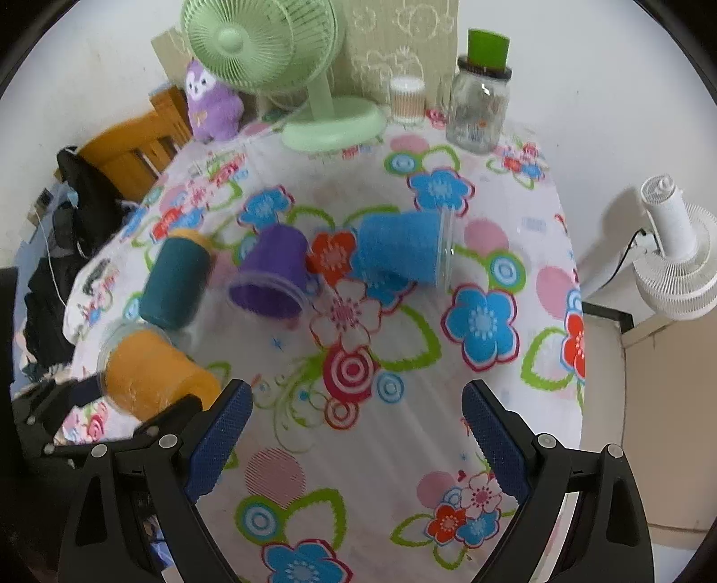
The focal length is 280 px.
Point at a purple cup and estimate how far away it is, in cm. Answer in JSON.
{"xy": [274, 274], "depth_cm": 20.3}
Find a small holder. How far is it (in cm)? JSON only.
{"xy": [406, 99], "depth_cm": 33.2}
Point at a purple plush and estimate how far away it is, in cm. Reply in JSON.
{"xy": [211, 103], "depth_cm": 34.8}
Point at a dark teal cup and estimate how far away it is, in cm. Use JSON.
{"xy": [174, 278], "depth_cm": 24.6}
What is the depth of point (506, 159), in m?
0.325
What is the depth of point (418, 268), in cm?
21.9
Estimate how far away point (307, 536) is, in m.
0.179
